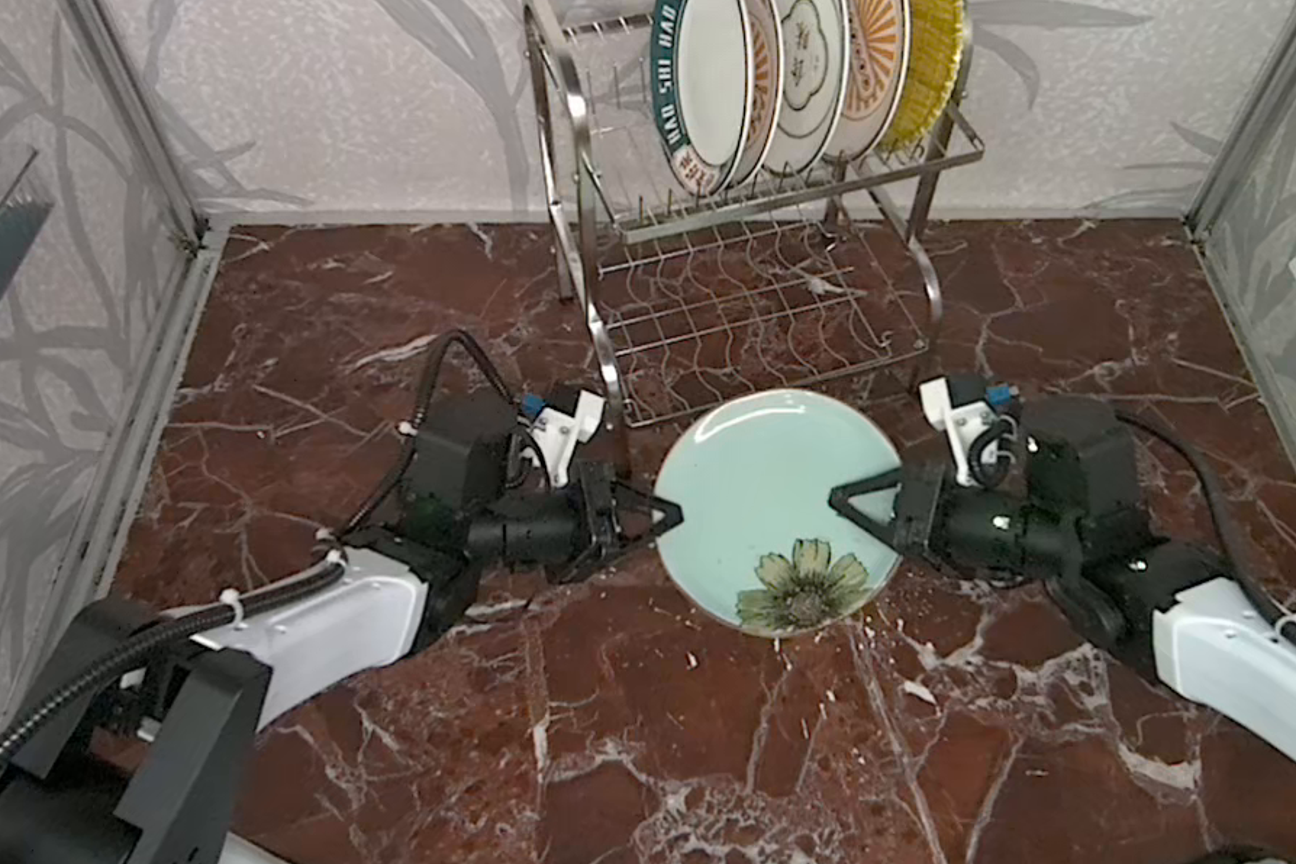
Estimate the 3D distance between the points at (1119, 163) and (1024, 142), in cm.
12.2
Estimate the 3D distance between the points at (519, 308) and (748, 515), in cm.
43.8
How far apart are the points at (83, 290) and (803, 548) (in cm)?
76.6
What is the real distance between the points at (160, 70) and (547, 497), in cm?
67.6
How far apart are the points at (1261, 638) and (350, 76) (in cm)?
95.8
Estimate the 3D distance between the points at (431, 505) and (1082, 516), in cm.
41.8
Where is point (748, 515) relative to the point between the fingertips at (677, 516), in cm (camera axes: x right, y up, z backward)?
5.5, 0.5, 1.8
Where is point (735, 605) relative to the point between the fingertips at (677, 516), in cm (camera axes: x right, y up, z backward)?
4.3, -5.8, 4.3
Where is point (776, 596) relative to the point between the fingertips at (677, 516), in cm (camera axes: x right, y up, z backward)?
7.3, -5.2, 4.1
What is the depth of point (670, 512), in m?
0.839
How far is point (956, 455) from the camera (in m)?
0.773
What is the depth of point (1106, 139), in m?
1.212
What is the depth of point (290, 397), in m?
1.080
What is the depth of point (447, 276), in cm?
119.7
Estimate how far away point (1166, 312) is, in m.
1.163
